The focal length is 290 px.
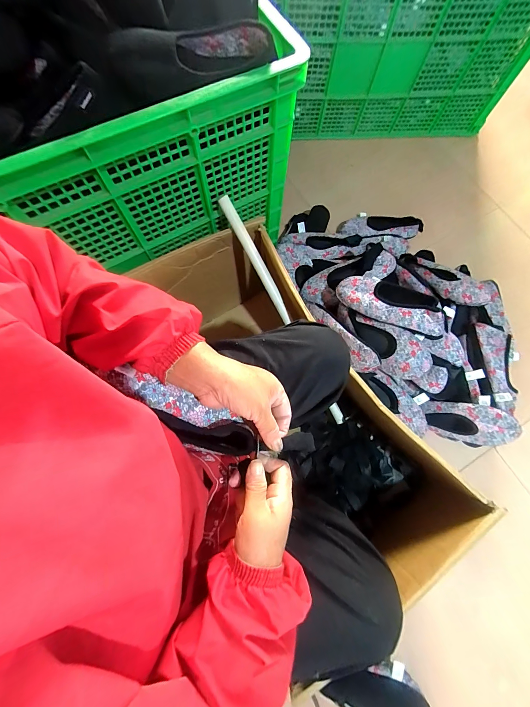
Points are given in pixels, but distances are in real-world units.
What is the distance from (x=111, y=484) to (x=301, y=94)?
1210mm

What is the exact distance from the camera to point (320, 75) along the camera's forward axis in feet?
2.93

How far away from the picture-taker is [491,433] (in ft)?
2.23

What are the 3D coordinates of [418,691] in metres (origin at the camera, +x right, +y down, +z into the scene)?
(0.336, 0.739, 0.629)

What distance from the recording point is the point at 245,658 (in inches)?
10.13

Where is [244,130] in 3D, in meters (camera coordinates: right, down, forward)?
(-0.035, -0.393, 0.509)

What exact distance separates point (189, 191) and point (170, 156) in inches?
3.19

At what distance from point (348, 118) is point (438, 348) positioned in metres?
0.91

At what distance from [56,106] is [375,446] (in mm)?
861

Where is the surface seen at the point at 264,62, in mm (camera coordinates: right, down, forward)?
(-1, -445, 440)

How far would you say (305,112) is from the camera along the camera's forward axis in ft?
3.29

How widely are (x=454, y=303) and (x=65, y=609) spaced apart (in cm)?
91.0

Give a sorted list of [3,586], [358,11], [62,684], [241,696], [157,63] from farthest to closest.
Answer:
[358,11]
[157,63]
[241,696]
[62,684]
[3,586]

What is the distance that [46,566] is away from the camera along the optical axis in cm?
15.2

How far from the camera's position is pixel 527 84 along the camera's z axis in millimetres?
1155

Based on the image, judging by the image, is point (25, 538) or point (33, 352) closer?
point (25, 538)

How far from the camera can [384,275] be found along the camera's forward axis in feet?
2.52

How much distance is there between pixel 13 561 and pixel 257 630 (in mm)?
209

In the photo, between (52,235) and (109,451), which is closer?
(109,451)

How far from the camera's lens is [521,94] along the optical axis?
114.6 centimetres

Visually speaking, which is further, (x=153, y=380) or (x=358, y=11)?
(x=358, y=11)

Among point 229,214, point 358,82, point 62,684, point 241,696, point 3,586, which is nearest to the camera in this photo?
point 3,586

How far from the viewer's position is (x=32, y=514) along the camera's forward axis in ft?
0.51
